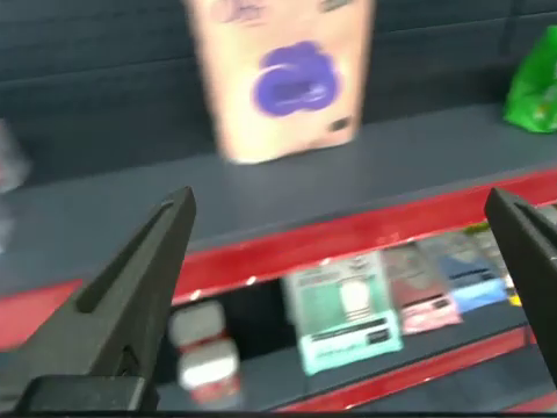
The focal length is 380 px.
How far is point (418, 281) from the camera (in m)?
0.748
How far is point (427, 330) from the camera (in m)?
0.707
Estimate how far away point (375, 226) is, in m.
0.363
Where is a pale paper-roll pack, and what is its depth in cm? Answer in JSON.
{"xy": [282, 48], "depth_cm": 34.4}
